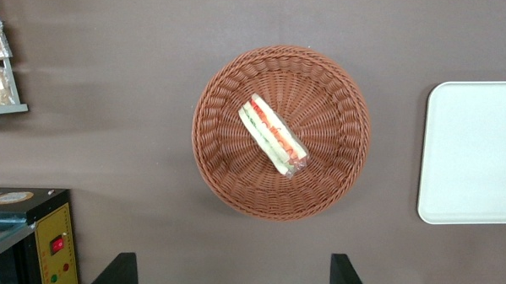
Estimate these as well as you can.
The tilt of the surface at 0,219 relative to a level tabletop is 17 deg.
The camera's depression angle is 79 deg.
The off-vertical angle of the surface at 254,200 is 34 deg.
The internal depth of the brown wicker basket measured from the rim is 0.045 m.
